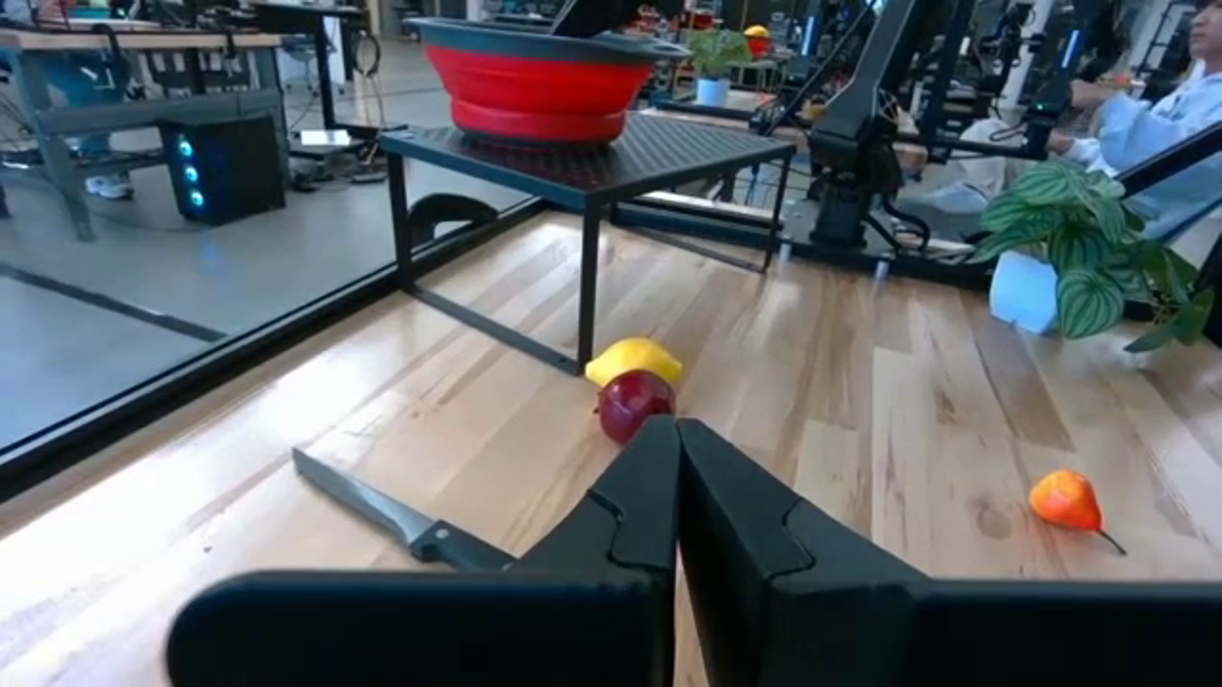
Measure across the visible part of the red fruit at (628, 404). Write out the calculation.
Real size: about 4.7 cm
Edges: (601, 422), (665, 381)
Size in pixels = sqrt((665 - 601)^2 + (422 - 381)^2) = 76 px
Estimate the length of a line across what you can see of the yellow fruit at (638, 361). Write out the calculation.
Real size: about 6.2 cm
Edges: (588, 363), (678, 360)
Size in pixels = sqrt((678 - 588)^2 + (363 - 360)^2) = 90 px
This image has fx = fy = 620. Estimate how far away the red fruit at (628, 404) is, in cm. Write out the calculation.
Distance from the camera = focal length * real size / size in pixels = 620 * 4.7 / 76 = 38.3 cm
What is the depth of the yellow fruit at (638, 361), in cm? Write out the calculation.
Distance from the camera = focal length * real size / size in pixels = 620 * 6.2 / 90 = 42.7 cm
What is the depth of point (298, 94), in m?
4.21
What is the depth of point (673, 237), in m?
0.78
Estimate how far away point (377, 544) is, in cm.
29.8
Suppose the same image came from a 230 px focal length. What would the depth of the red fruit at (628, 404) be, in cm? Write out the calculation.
Distance from the camera = focal length * real size / size in pixels = 230 * 4.7 / 76 = 14.2 cm
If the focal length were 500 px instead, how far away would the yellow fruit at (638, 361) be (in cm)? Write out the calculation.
Distance from the camera = focal length * real size / size in pixels = 500 * 6.2 / 90 = 34.4 cm
